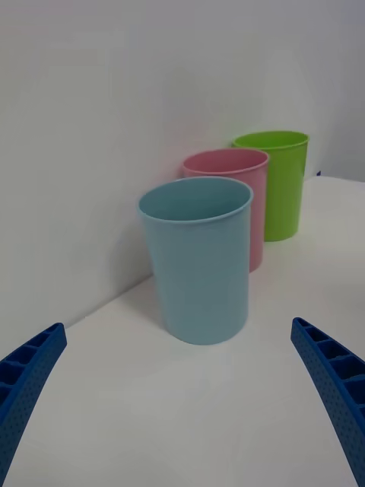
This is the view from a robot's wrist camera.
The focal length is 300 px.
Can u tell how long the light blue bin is approx. 27cm
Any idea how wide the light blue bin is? approx. 15cm
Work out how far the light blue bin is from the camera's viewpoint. approx. 40cm
